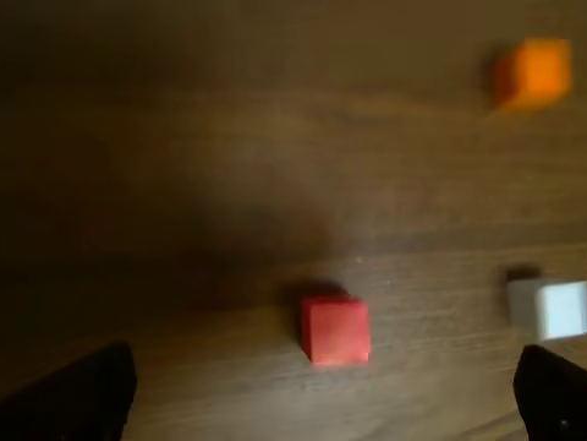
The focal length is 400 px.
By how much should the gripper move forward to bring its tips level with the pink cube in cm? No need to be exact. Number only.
7

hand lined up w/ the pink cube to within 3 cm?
Nope.

